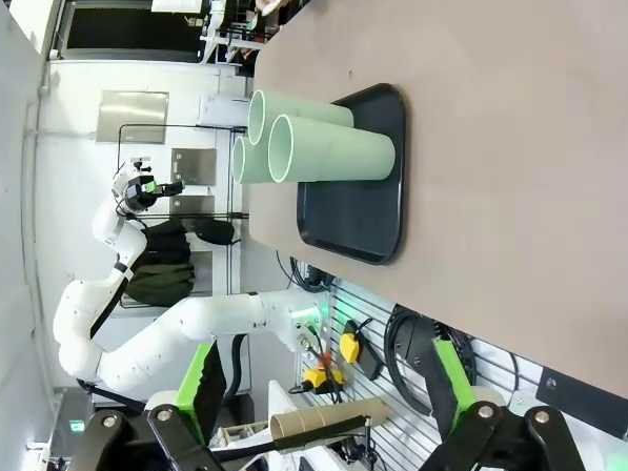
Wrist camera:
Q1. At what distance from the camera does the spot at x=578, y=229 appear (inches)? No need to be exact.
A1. 11 inches from the camera.

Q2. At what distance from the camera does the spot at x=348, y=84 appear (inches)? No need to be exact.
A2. 25 inches from the camera.

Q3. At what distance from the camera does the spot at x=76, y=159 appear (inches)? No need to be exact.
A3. 145 inches from the camera.

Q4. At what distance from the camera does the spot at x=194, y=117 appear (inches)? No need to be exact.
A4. 162 inches from the camera.

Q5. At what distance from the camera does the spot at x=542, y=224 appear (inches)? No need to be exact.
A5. 12 inches from the camera.

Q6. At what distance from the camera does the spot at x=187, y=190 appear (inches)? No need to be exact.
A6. 164 inches from the camera.

